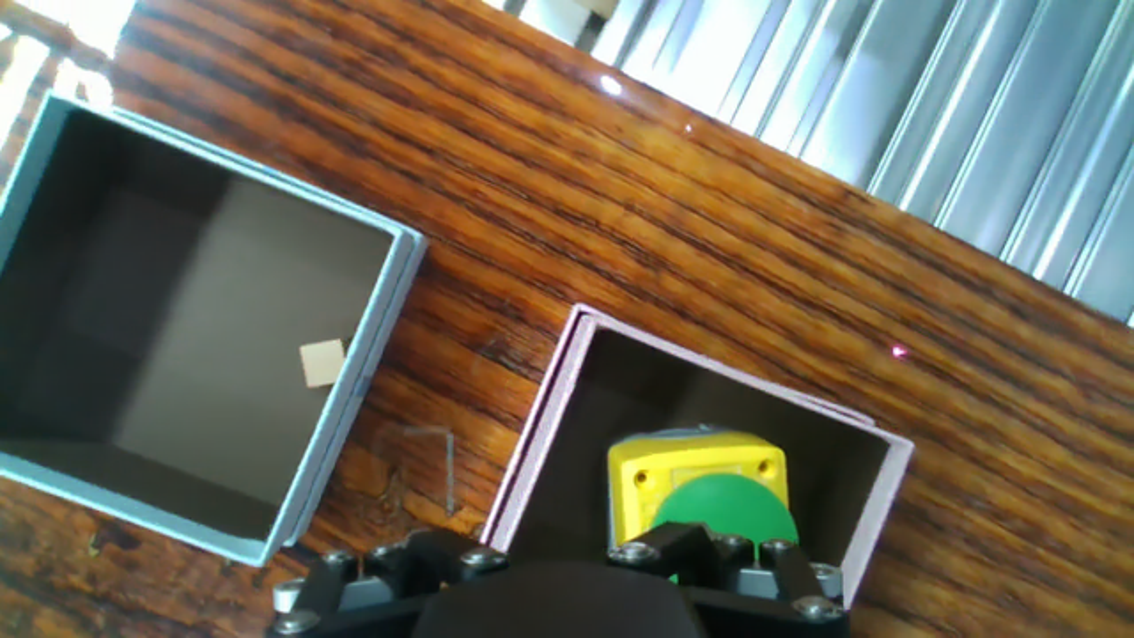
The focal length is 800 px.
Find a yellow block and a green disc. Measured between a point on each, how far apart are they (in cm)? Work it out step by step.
Yellow block: pixel (656, 461), depth: about 32.4 cm
Green disc: pixel (727, 502), depth: about 30.6 cm
Gap across the image: about 2.8 cm
Depth gap = 32.4 - 30.6 = 1.8 cm
Straight-line distance = sqrt(gap across the image^2 + depth gap^2) = sqrt(2.8^2 + 1.8^2) = 3.3 cm
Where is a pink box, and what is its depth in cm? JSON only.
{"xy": [631, 383], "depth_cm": 38.9}
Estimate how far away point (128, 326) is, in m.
0.373
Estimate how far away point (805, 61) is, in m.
0.405
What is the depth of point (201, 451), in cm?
37.6
